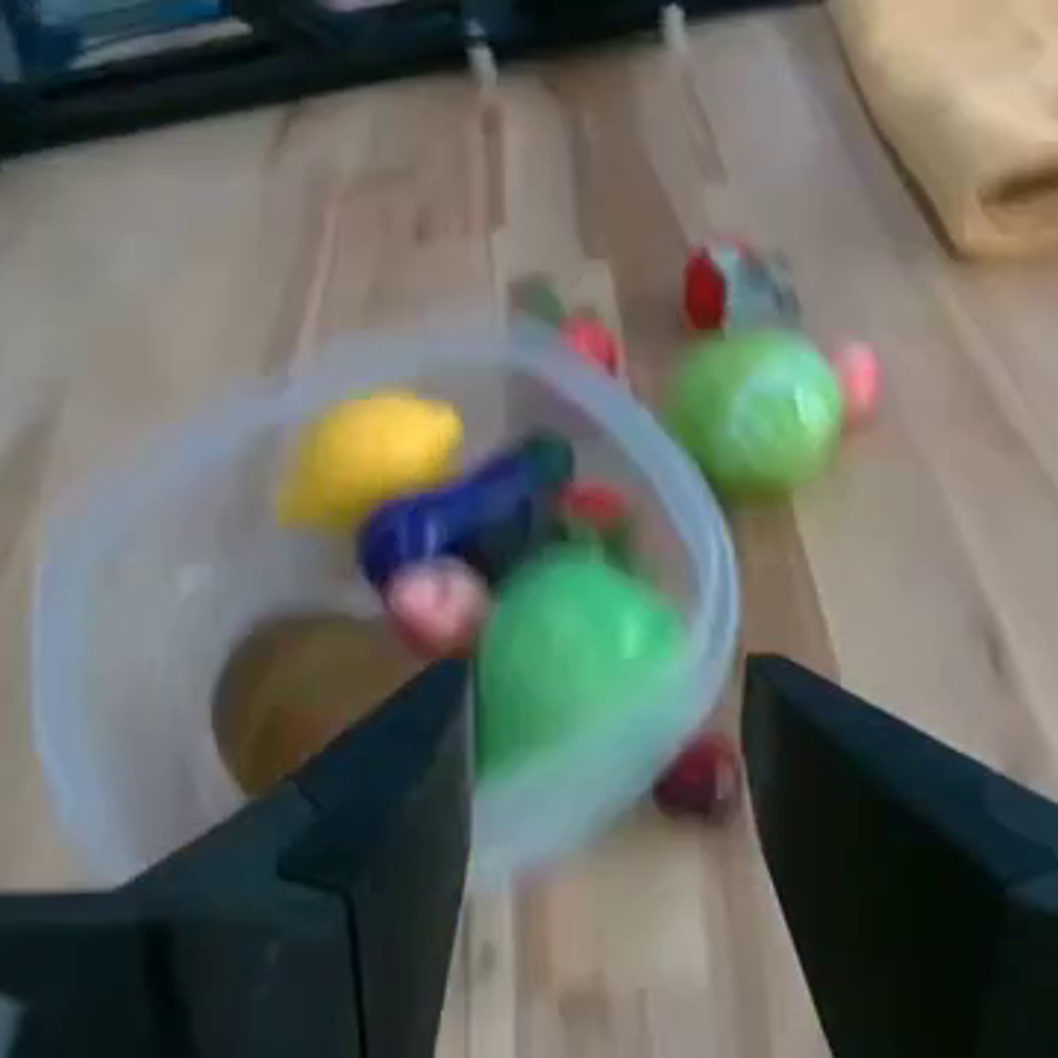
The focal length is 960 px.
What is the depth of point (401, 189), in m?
0.462
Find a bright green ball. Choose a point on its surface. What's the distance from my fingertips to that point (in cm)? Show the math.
Where the fingertips would meet: pixel (622, 694), depth ≈ 10.9 cm
Bright green ball: pixel (756, 401), depth ≈ 26.8 cm
Forward = object depth - fingertip depth = 26.8 - 10.9 = 15.9 cm
Right of the fingertips ≈ 5.3 cm
Down from the fingertips ≈ -5.5 cm
Straight-line distance = sqrt(forward^2 + right^2 + down^2) = sqrt(15.9^2 + 5.3^2 + (-5.5)^2) = 17.6 cm
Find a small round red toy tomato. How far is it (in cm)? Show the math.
Pixel: (436, 589)
Edge pixels: (386, 608), (489, 608)
Size in the image = 489 - 386 = 103 px
True size ≈ 2.4 cm
Depth = focal length * true size / size in the image = 960 * 2.4 / 103 = 22.4 cm
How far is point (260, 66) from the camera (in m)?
0.555
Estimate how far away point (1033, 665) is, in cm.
23.6
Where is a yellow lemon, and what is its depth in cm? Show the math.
Pixel: (377, 454)
Edge pixels: (280, 499), (455, 409)
Size in the image = sqrt((455 - 280)^2 + (499 - 409)^2) = 197 px
True size ≈ 6.0 cm
Depth = focal length * true size / size in the image = 960 * 6.0 / 197 = 29.2 cm
